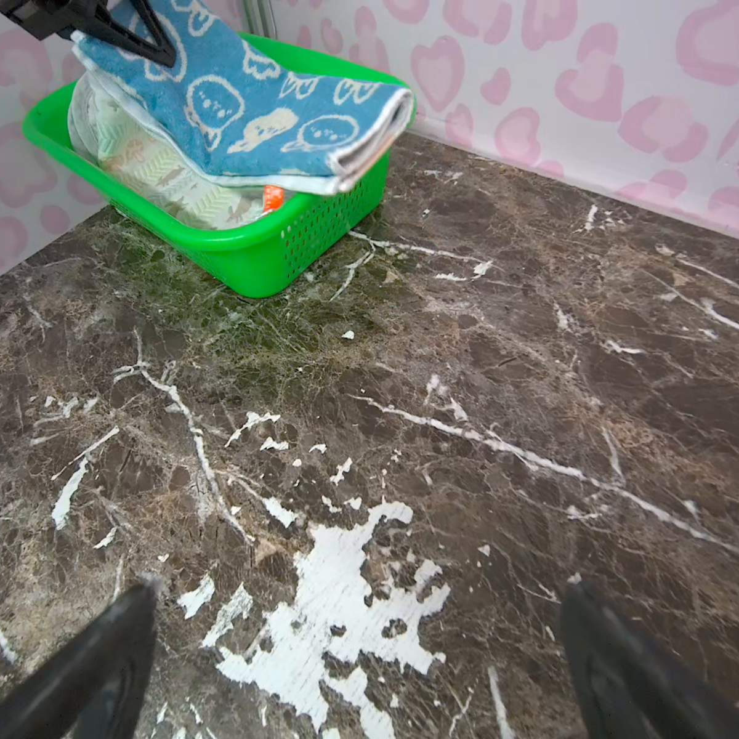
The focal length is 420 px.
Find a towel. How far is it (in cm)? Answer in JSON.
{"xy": [258, 124], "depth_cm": 36.7}
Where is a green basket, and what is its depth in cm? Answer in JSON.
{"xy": [258, 255], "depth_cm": 33.0}
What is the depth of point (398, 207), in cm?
45.2
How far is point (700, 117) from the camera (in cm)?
37.4
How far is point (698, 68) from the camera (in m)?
0.355
